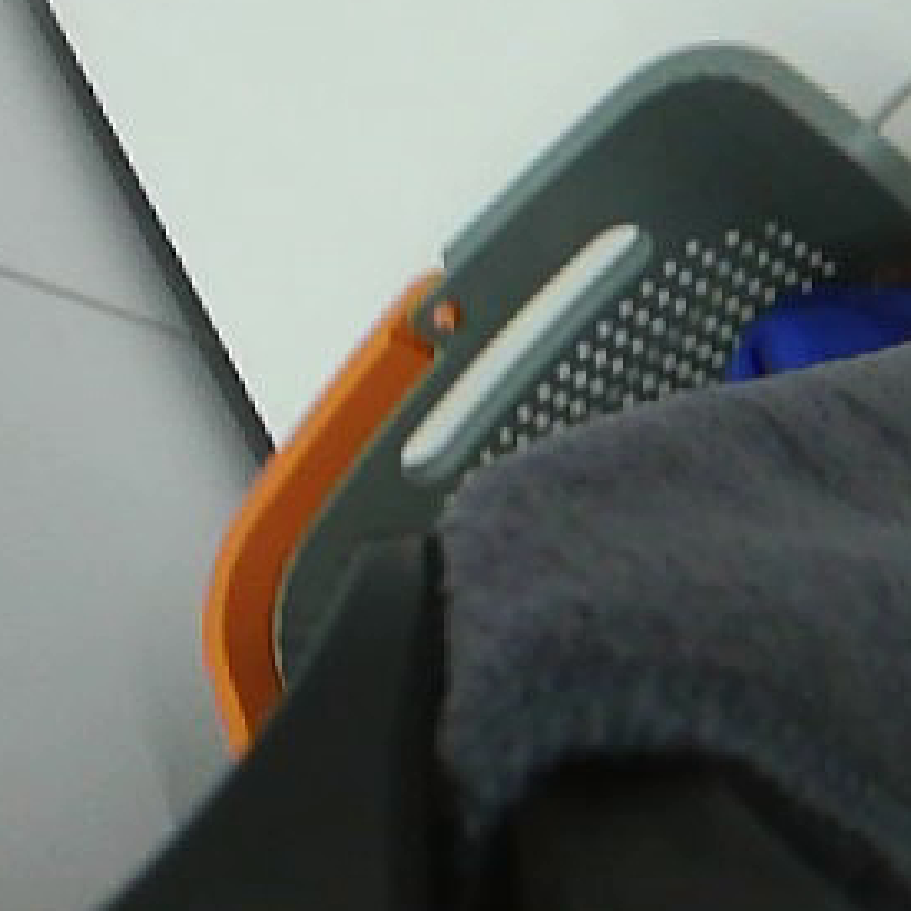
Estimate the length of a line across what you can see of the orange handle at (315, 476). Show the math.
Actual span ≈ 13.9 cm
Edges: (215, 696), (395, 301)
Span in the image = √((395 − 215)² + (696 − 301)²) = 434 px
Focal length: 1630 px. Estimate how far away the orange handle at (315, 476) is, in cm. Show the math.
Distance from the camera = focal length × actual span / span in the image = 1630 × 13.9 / 434 = 52.2 cm
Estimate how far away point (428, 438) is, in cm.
56.2
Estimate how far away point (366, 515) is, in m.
0.550
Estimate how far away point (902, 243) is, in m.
0.527
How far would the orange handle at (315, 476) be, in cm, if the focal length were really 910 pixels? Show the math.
Distance from the camera = focal length × actual span / span in the image = 910 × 13.9 / 434 = 29.1 cm
